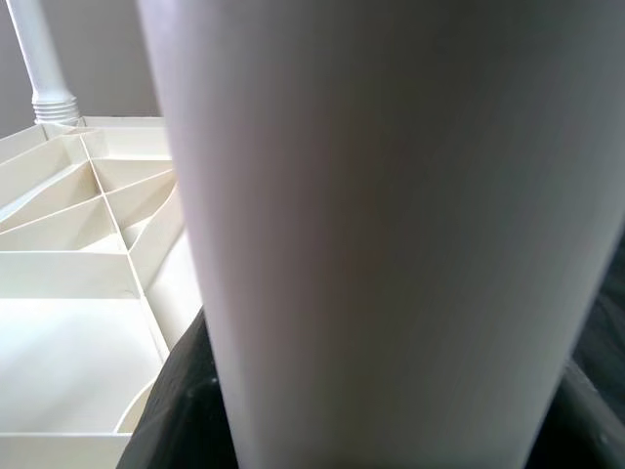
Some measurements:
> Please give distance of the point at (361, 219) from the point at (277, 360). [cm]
2.5
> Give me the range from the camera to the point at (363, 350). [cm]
5.5
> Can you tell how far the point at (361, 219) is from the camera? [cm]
4.7
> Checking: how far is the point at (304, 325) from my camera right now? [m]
0.054
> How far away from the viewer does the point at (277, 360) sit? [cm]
5.8
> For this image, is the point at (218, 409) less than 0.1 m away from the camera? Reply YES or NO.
YES
